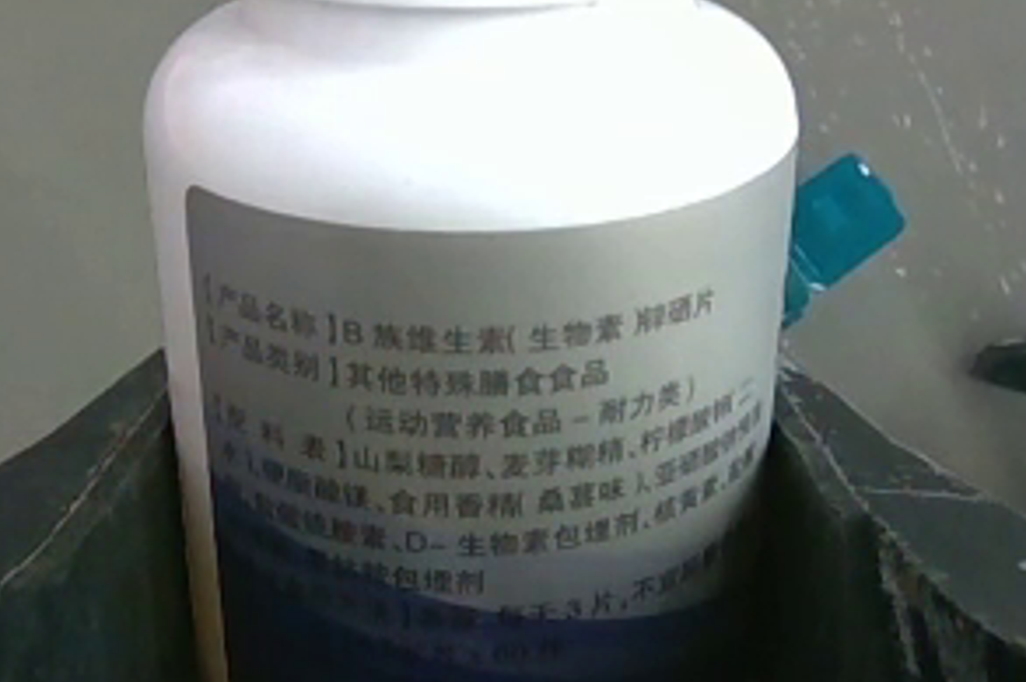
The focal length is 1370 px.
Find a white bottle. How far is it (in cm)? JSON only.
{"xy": [467, 166], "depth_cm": 8.7}
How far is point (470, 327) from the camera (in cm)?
8.9
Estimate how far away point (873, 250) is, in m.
0.40
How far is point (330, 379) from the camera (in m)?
0.09
